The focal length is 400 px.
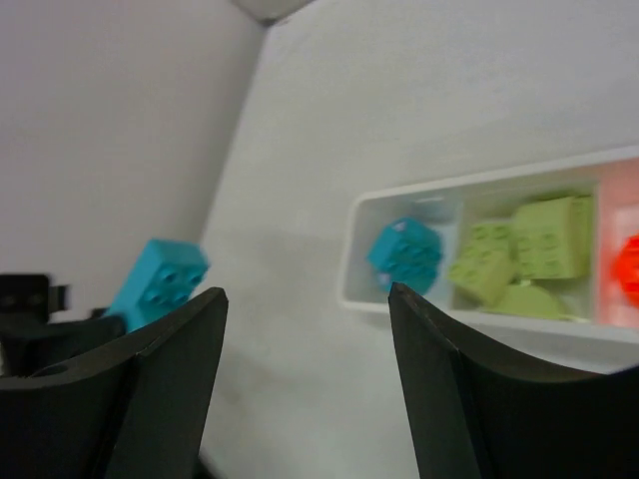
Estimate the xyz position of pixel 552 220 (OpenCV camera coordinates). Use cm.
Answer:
(13.6, -1.3, 23.0)

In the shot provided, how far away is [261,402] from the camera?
0.454m

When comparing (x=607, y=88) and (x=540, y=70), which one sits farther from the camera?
(x=540, y=70)

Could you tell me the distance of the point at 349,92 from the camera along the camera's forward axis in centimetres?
49.5

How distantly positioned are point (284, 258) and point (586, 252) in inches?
13.34

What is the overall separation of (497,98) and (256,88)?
1.596 ft

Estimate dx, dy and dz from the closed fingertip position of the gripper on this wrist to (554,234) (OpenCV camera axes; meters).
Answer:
(0.141, -0.024, 0.078)

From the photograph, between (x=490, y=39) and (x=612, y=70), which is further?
(x=490, y=39)

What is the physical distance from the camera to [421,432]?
0.345 feet

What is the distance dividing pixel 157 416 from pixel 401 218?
277 millimetres

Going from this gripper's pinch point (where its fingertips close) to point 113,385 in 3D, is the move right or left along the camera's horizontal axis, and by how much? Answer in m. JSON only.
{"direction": "left", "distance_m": 0.032}

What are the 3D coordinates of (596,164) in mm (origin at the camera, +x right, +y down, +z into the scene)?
(147, -42, 208)

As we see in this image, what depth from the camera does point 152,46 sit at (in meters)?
0.677

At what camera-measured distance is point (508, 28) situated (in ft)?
1.134

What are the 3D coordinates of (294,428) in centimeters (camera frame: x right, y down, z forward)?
(-2.8, 19.1, 40.3)

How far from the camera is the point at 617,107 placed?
0.264 meters

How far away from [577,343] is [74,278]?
69.1 cm

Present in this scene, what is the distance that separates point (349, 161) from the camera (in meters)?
0.456

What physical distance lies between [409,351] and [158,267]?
14.2 cm

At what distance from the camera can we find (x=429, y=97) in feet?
1.289

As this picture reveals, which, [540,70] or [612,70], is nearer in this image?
[612,70]

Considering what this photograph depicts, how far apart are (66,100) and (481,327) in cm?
66.6

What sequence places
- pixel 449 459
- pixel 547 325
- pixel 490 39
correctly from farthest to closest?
pixel 490 39 > pixel 547 325 > pixel 449 459

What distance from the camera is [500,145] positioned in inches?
12.62

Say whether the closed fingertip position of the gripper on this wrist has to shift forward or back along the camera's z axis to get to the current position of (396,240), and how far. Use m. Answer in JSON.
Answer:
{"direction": "forward", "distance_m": 0.137}

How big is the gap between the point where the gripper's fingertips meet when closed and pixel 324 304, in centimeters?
27.6

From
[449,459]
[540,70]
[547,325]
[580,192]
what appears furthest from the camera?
[540,70]
